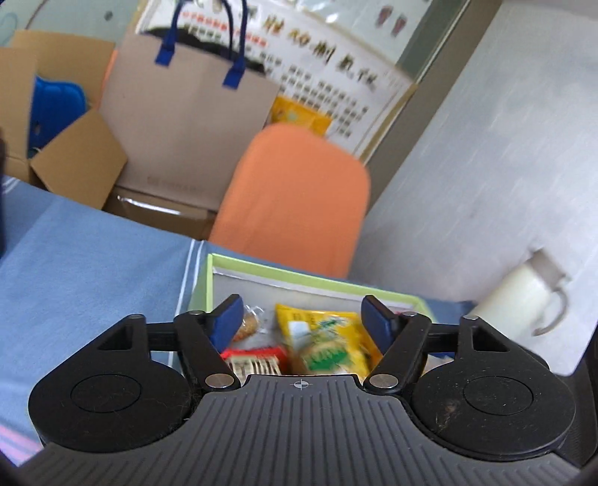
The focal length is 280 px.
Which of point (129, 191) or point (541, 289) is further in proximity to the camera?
point (129, 191)

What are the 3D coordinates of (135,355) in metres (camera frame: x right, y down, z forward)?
(-0.048, 0.034, 0.063)

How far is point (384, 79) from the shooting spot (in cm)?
84.0

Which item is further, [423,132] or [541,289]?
[423,132]

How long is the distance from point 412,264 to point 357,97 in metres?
0.61

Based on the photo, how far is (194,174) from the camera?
0.66 meters

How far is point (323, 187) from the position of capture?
668mm

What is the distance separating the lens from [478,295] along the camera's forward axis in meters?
0.64

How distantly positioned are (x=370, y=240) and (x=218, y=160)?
2.273 feet

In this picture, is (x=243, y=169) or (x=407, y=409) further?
(x=243, y=169)

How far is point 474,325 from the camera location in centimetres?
8.4

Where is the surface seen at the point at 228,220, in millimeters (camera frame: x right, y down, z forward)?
(-167, -33, 601)

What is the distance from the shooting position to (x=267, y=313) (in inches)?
11.07

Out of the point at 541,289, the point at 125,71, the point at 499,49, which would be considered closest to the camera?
the point at 541,289

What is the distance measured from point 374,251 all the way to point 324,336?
2.923 ft

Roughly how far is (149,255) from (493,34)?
4.306 ft

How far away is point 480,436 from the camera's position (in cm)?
3.7

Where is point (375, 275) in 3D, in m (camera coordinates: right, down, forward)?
(0.269, 0.150, 1.029)

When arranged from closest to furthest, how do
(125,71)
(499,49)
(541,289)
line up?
1. (541,289)
2. (125,71)
3. (499,49)

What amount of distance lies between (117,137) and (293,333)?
615 millimetres

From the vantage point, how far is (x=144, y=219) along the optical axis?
62.1 cm

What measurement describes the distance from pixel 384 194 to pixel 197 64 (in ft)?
2.83

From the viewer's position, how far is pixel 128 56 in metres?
0.44
